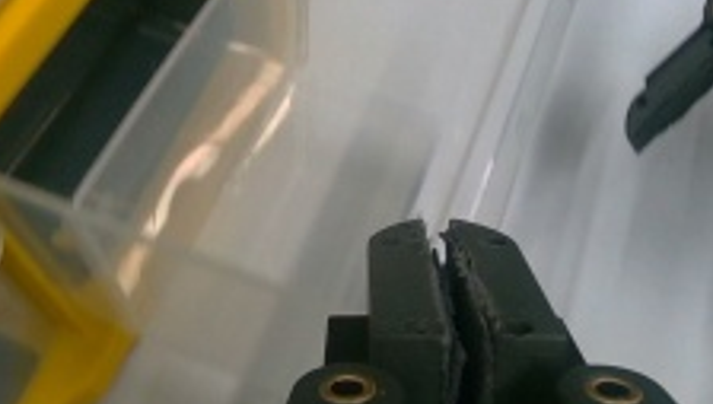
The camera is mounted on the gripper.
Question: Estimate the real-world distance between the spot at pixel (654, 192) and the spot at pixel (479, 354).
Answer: 8.5 inches

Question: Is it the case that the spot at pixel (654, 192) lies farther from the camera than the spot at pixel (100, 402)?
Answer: yes

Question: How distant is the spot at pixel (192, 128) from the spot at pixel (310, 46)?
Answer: 3.0 inches

